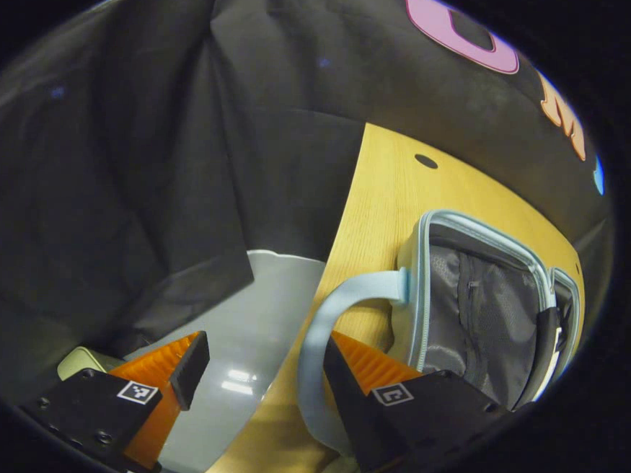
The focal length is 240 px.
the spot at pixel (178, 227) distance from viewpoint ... 52.5 centimeters
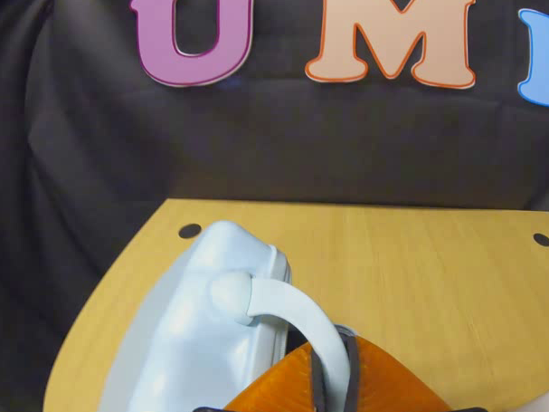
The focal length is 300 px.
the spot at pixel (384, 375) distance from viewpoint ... 9.1 centimeters
